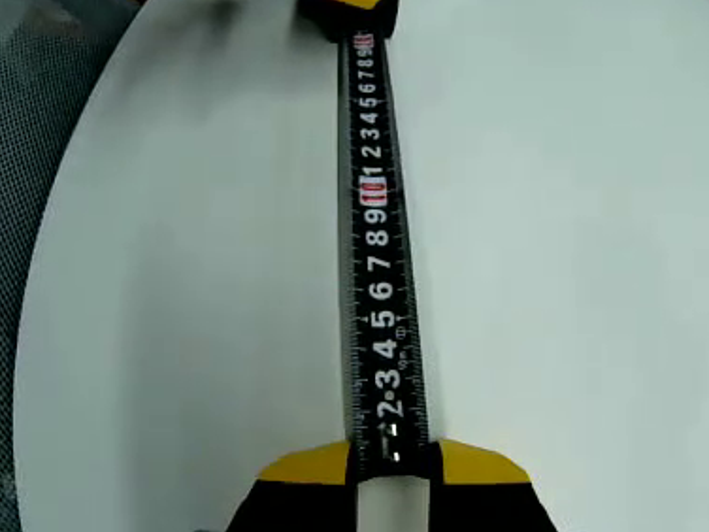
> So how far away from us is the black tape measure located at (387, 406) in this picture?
11.1 centimetres
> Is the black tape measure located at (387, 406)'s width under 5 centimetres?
yes
